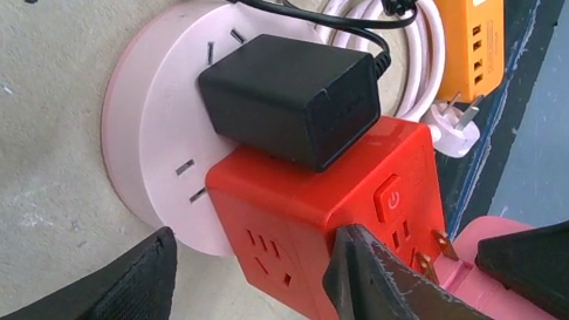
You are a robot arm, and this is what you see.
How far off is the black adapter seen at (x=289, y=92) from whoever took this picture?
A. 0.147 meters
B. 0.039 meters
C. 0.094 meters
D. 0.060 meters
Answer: A. 0.147 meters
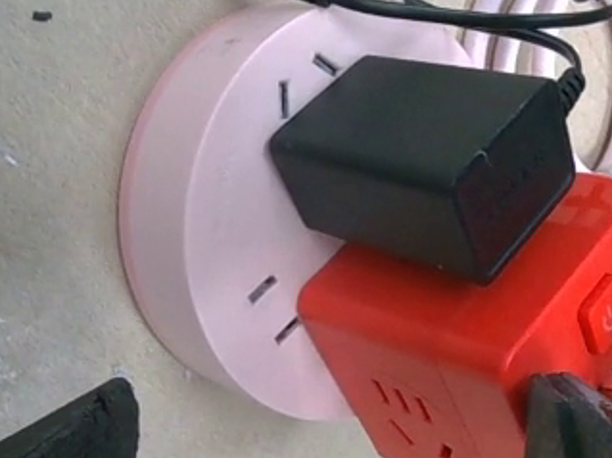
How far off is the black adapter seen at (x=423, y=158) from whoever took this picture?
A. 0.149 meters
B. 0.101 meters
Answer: A. 0.149 meters
